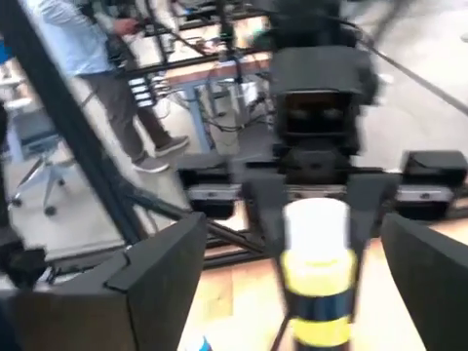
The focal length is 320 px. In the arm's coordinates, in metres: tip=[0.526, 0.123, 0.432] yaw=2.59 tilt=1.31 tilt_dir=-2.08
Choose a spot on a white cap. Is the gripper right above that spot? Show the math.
White cap: at (318, 214)
Spot straight below the gripper: (313, 322)
Offset right in the picture ≈ 0.009 m
Offset up in the picture ≈ 0.027 m
Picture right, in the arm's axes = (cos(yaw), sin(yaw)) = (cos(2.59), sin(2.59)) = (-0.852, 0.524)
Picture up, in the arm's axes = (-sin(yaw), cos(yaw)) = (-0.524, -0.852)
Move = offset right × picture right + offset up × picture up = 0.009 × (-0.852, 0.524) + 0.027 × (-0.524, -0.852) = (-0.022, -0.018) m
Goal = tip + move = (0.526, 0.123) + (-0.022, -0.018) = (0.504, 0.105) m
Distance to move = √((-0.022)² + (-0.018)²) = 0.028 m
Lined up (within 0.02 m)? 0.028 ≥ 0.02, so no
